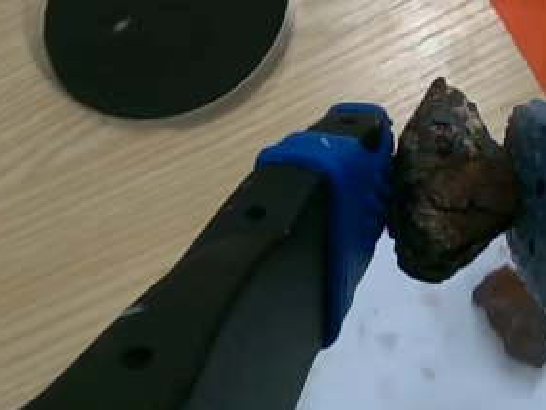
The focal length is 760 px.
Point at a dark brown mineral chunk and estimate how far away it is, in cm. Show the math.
Position in the image: (453, 175)
Edges: (389, 228), (492, 136)
Span in pixels = √((492 − 389)² + (228 − 136)²) = 138 px
Real span ≈ 2.7 cm
Distance = focal length × real span / span in pixels = 760 × 2.7 / 138 = 14.9 cm
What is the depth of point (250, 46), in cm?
24.6
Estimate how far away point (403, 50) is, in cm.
24.8
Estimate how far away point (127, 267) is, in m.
0.231
